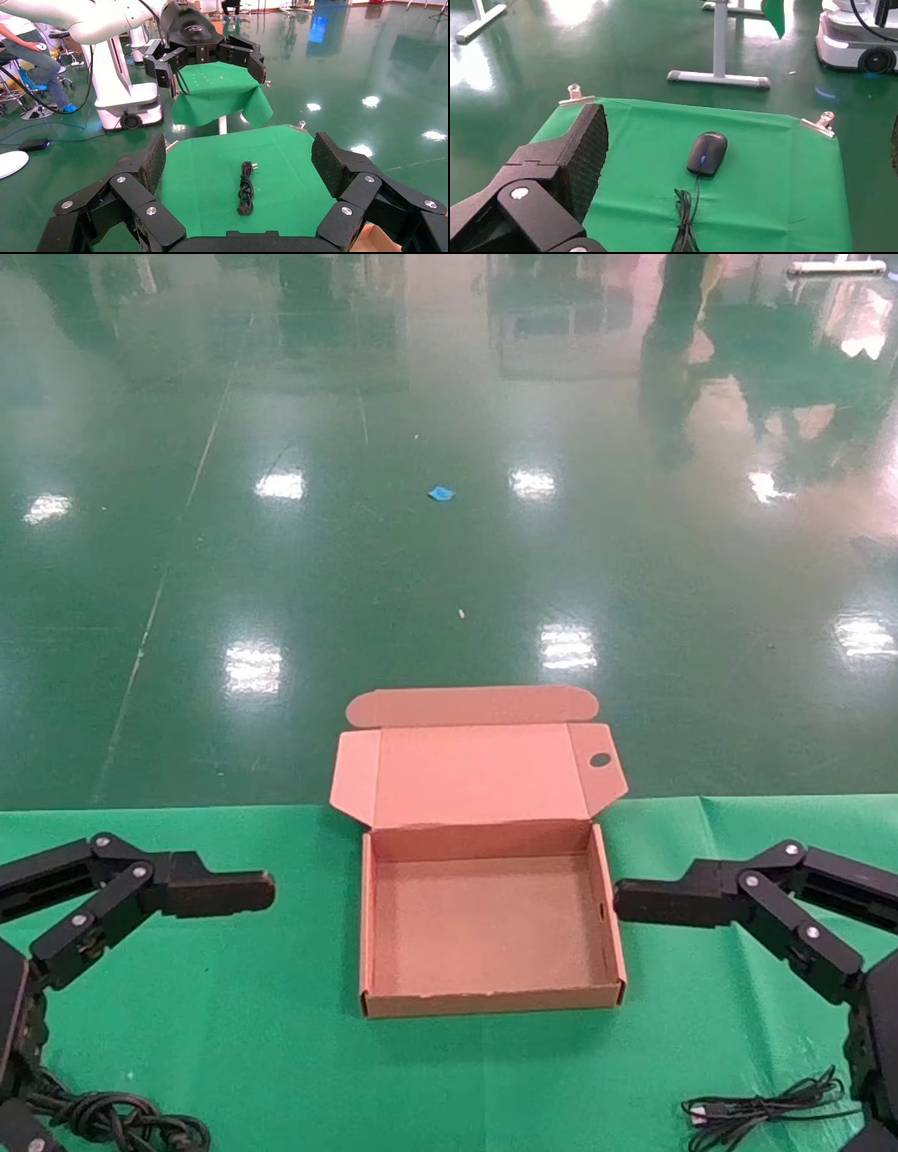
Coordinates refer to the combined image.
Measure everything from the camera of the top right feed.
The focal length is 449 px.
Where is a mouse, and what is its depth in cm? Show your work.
Pixel: (707, 154)
Edge pixels: (691, 148), (722, 159)
Span in pixels = √((722 - 691)² + (159 - 148)²) = 33 px
Real span ≈ 5.9 cm
Distance = focal length · real span / span in pixels = 449 · 5.9 / 33 = 80.3 cm
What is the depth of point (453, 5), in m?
3.202
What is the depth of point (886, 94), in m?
2.342
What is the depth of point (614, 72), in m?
2.511
